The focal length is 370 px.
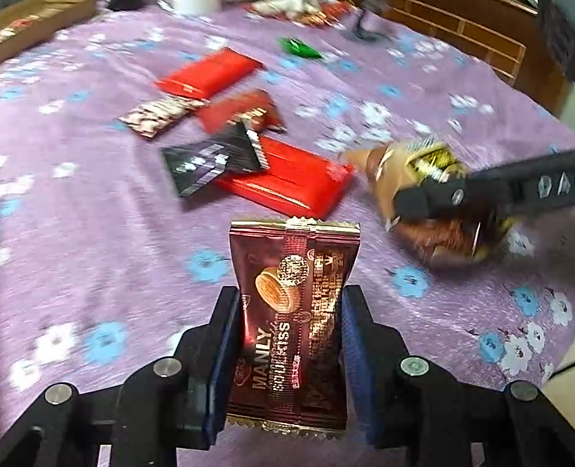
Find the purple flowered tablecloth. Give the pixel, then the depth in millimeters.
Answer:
(85, 239), 207 millimeters

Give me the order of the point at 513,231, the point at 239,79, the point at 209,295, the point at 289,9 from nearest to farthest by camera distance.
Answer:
the point at 209,295, the point at 513,231, the point at 239,79, the point at 289,9

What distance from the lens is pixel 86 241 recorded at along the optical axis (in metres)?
0.206

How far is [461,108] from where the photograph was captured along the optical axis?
367 mm

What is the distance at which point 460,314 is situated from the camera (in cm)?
18.9

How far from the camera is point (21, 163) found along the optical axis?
0.248 metres

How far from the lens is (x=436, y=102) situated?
0.370m

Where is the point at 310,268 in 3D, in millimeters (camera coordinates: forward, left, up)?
(116, -7, -11)

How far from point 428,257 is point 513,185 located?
0.072 meters

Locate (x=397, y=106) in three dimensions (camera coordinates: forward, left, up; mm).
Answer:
(351, -112, 128)

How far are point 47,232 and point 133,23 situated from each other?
0.420 m

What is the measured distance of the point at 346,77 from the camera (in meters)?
0.389

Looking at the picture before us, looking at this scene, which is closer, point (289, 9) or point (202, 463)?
point (202, 463)

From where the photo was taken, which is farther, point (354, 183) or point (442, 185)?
point (354, 183)

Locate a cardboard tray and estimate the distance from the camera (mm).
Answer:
(13, 35), 389 mm

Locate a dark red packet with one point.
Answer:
(242, 110)

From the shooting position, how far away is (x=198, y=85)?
0.327m

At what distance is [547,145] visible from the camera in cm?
33.3

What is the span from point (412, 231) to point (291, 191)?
0.259 ft

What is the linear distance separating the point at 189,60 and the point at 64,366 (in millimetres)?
357

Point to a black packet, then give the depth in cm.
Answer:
(212, 164), 23.0 cm
